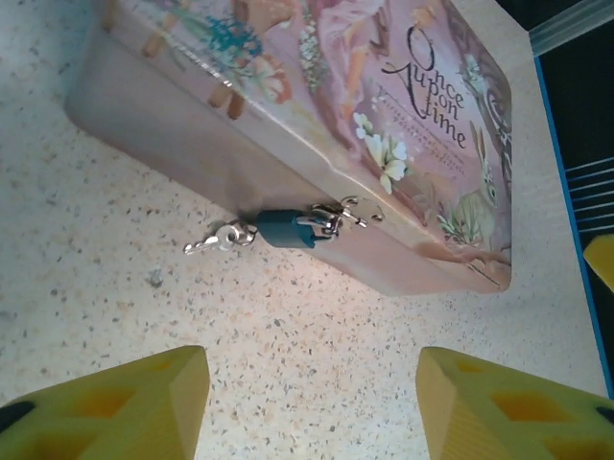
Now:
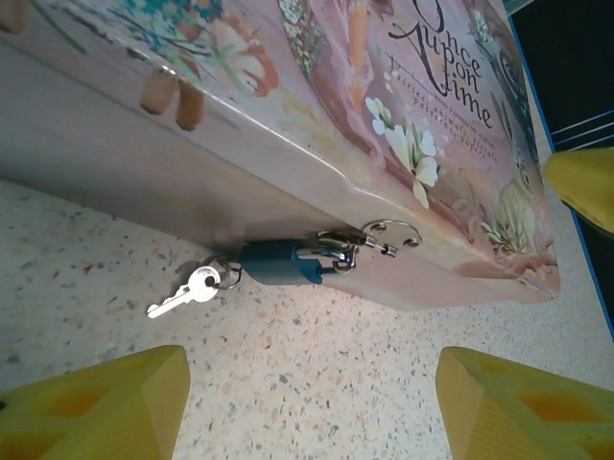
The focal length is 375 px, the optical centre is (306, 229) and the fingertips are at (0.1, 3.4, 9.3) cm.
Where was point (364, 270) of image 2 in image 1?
[348, 244]
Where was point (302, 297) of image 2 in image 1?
[301, 265]
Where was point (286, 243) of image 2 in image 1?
[289, 212]
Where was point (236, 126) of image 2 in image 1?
[261, 120]
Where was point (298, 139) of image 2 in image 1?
[299, 132]
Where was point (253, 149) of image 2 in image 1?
[270, 135]
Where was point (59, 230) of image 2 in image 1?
[134, 182]
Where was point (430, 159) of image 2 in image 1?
[399, 161]
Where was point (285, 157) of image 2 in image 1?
[289, 143]
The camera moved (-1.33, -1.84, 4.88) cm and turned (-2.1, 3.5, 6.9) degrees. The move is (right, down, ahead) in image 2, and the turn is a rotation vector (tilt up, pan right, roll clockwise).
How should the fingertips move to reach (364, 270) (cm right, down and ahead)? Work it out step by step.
Match in image 1: (348, 244)
Lens distortion: small
Without the rotation = (348, 244) rotated by (2.1, -3.5, -6.9) degrees = (326, 226)
Disparity in y = 226 - 270 = -44 px
Pixels from centre = 226 - 229 = -3 px
Depth = (focal length × move down - pixels from centre × move ahead) / disparity = (375 × (-1.84) - (-3) × 4.88) / (-44) = (-690 - (-14.64)) / (-44) = -675.36 / (-44) = 15.3 cm
Right of the camera = (x - centre x) × depth / focal length = (364 - 306) × 15.3 / 375 = 2.4 cm
Down from the camera = (y - centre y) × depth / focal length = (270 - 229) × 15.3 / 375 = 1.7 cm
Offset = (right, down, depth) - fingertips = (2.4, 1.7, 15.3) - (0.1, 3.4, 9.3) = (2.3, -1.7, 6.0) cm
Between the fingers? no
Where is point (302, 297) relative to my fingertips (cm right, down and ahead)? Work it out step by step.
Match in image 1: (301, 265)
Lens distortion: small
Without the rotation = (301, 265) rotated by (2.1, -3.5, -6.9) degrees = (282, 253)
Disparity in y = 253 - 297 = -44 px
Pixels from centre = 253 - 229 = 24 px
Depth = (focal length × move down - pixels from centre × move ahead) / disparity = (375 × (-1.84) - 24 × 4.88) / (-44) = (-690 - 117.12) / (-44) = -807.12 / (-44) = 18.3 cm
Right of the camera = (x - centre x) × depth / focal length = (302 - 306) × 18.3 / 375 = -0.2 cm
Down from the camera = (y - centre y) × depth / focal length = (297 - 229) × 18.3 / 375 = 3.3 cm
Offset = (right, down, depth) - fingertips = (-0.2, 3.3, 18.3) - (0.1, 3.4, 9.3) = (-0.3, -0.1, 9.0) cm
Between the fingers? no
